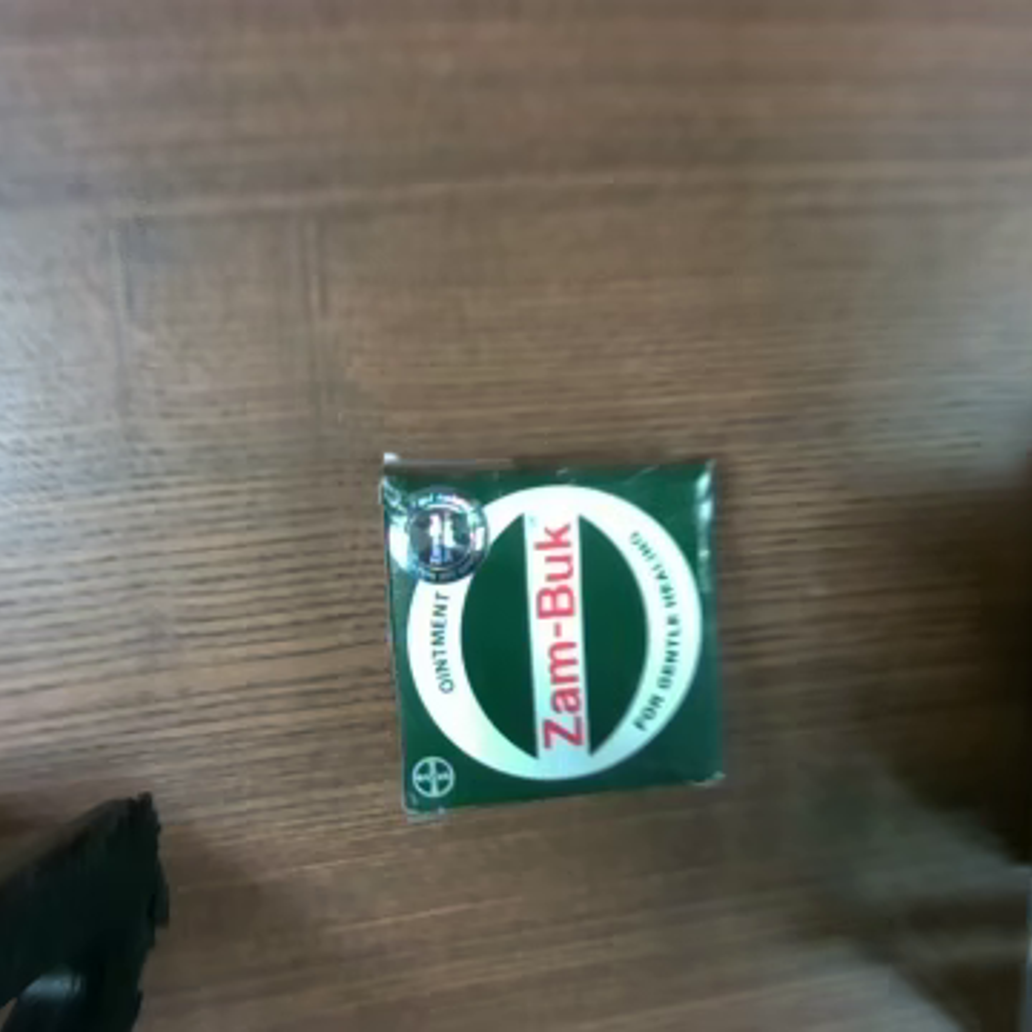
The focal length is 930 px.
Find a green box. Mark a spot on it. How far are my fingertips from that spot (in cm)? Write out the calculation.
Where the fingertips would meet: pixel (606, 848), depth ≈ 9.5 cm
Green box: pixel (551, 569), depth ≈ 17.7 cm
Ahead = object depth − fingertip depth = 17.7 − 9.5 = 8.2 cm
Right of the fingertips ≈ -1.1 cm
Down from the fingertips ≈ -2.4 cm
Straight-line distance = √(ahead² + right² + down²) = √(8.2² + (-1.1)² + (-2.4)²) = 8.6 cm
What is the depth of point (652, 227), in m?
0.201
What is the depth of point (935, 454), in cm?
22.0
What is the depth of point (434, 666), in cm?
17.3
